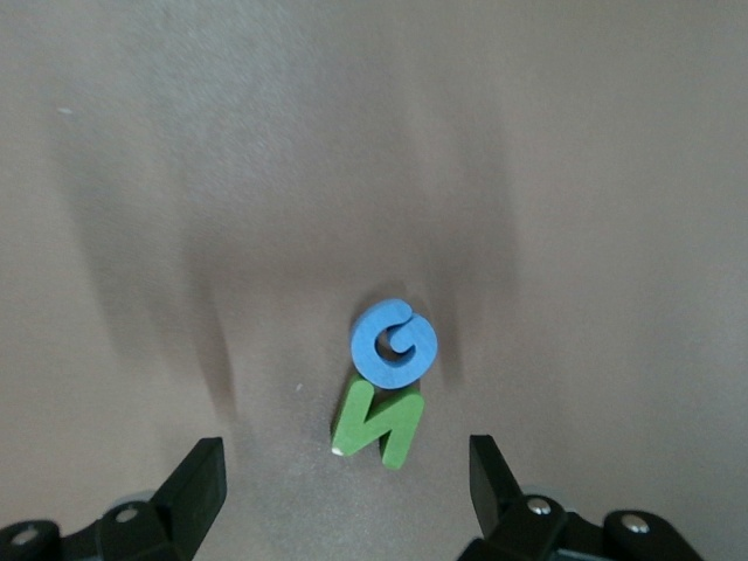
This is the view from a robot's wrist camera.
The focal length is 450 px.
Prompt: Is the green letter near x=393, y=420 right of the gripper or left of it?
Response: Should be right.

